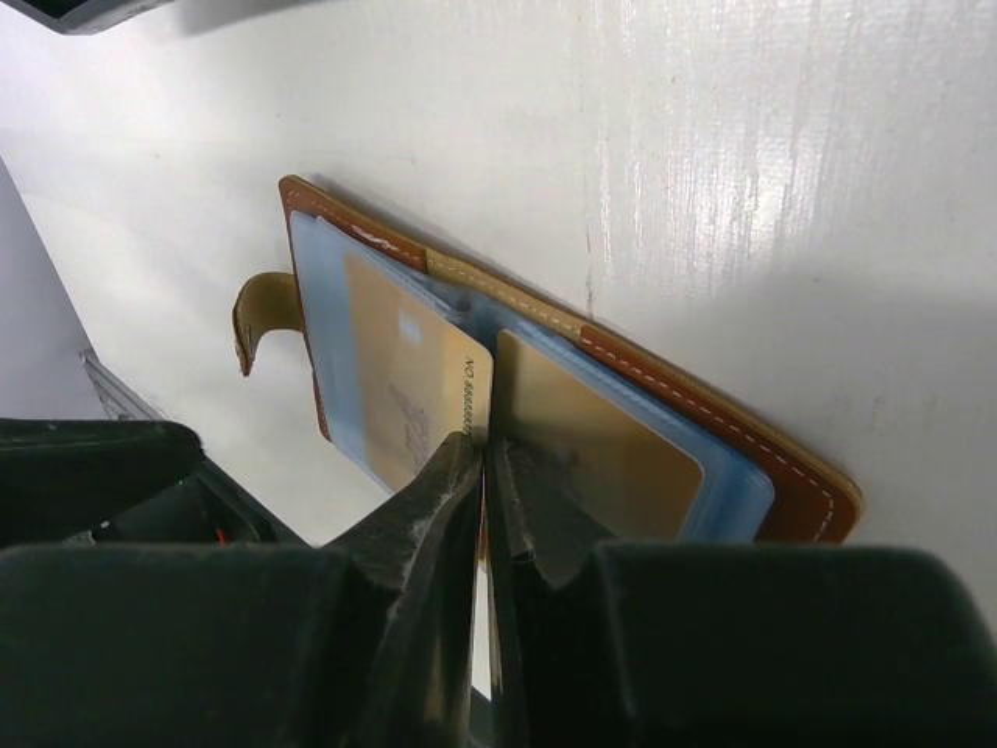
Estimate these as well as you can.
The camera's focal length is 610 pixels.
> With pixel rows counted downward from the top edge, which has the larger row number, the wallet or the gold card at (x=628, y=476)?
the gold card
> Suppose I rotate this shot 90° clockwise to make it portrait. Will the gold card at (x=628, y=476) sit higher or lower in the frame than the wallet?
lower
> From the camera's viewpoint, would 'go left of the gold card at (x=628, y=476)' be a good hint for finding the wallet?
yes
